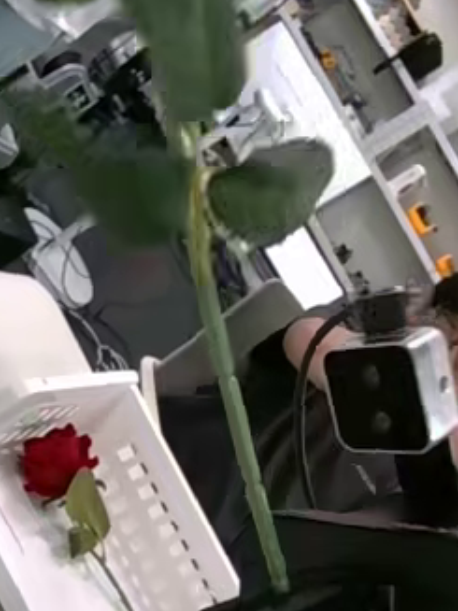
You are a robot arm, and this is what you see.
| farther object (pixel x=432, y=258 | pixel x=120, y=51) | Pixel x=432, y=258. |
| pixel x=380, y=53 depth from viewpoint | 5.24 meters. |
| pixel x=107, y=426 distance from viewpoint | 0.85 meters. |
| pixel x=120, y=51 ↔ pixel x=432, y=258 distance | 3.30 meters. |
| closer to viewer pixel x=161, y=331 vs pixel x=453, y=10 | Pixel x=161, y=331. |
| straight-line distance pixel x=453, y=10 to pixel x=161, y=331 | 3.26 meters. |
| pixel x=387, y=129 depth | 5.18 meters. |
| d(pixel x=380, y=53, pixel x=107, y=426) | 4.90 meters. |
